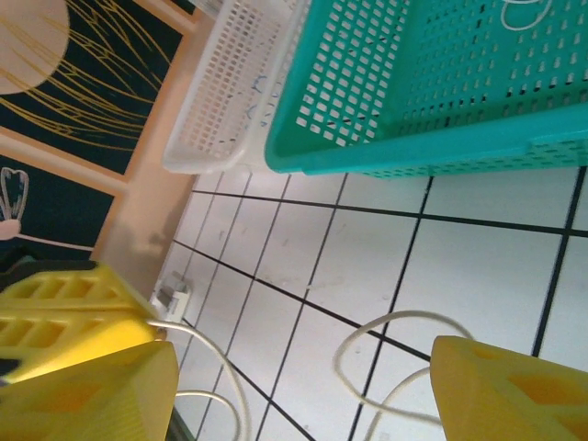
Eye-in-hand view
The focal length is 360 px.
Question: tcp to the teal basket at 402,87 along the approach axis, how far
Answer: 29.6 centimetres or so.

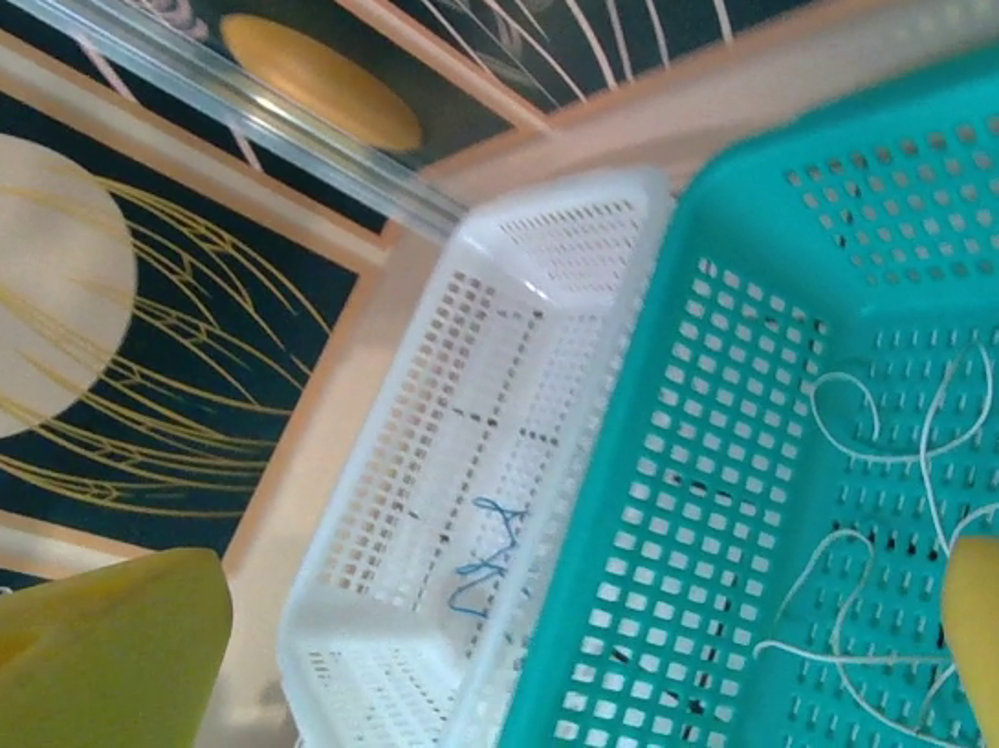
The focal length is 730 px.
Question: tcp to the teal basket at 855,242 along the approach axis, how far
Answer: 23.8 centimetres or so.

